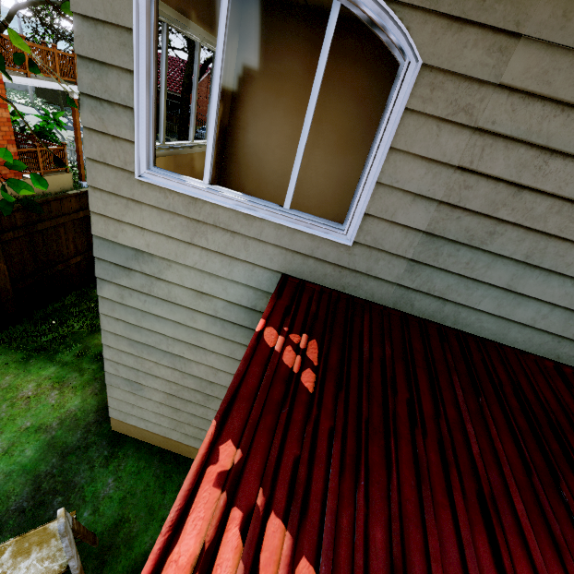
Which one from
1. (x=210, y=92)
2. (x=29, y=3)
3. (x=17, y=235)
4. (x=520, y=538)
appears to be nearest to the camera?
(x=520, y=538)

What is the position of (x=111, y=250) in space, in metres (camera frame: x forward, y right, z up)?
(3.09, -1.82, 0.38)

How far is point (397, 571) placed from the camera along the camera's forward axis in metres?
1.26

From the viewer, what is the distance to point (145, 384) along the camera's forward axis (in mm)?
3977

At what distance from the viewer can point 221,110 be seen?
471cm

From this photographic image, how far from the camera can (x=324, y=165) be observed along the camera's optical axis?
5.10 meters

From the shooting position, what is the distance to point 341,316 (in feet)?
8.31

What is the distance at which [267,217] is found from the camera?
2.56m

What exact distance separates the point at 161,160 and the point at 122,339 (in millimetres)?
2246

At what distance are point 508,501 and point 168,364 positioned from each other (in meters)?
3.43

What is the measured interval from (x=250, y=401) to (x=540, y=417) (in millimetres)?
2110

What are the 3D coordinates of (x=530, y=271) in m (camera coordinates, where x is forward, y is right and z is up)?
(2.34, 1.95, 0.12)

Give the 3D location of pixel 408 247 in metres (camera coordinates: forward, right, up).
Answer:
(2.45, 1.01, 0.33)

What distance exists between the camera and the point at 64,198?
20.1 ft

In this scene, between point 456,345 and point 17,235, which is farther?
point 17,235

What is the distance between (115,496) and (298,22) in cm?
712

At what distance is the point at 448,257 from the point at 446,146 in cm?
85

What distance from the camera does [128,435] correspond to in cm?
469

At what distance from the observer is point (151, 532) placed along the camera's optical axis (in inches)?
149

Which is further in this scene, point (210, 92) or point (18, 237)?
point (18, 237)

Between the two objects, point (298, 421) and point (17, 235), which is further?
point (17, 235)

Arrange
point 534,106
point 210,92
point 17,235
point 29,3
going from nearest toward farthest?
point 534,106 < point 210,92 < point 17,235 < point 29,3

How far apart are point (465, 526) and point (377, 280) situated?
5.67 feet
